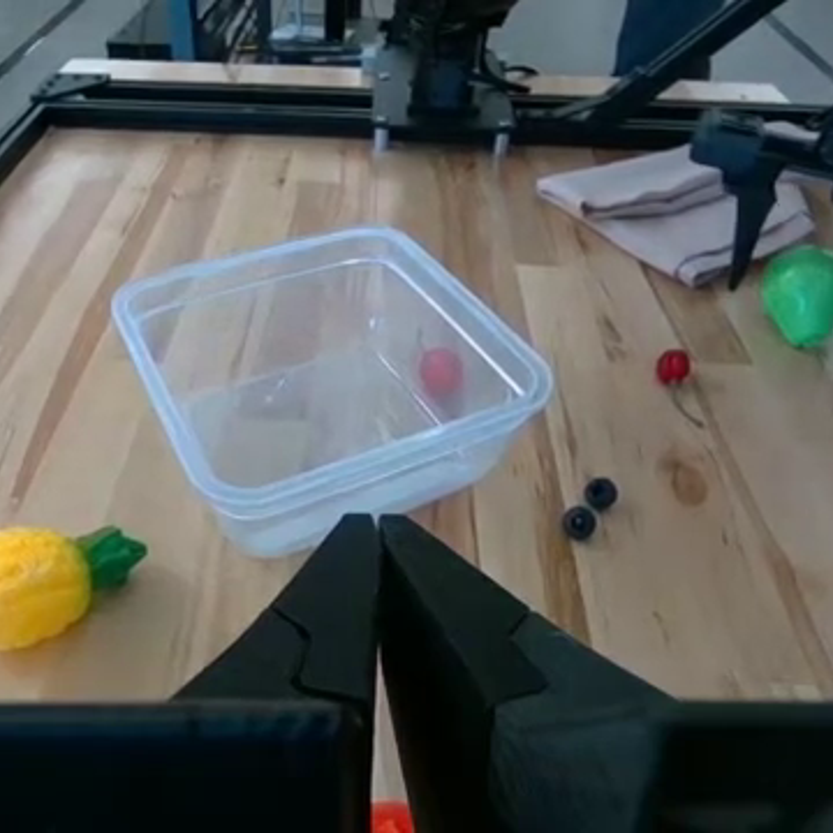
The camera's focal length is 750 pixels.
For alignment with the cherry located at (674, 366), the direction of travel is right.
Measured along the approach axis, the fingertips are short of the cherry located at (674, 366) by 31.6 centimetres.
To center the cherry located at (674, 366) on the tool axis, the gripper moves 19.1 centimetres right and 5.9 centimetres down.
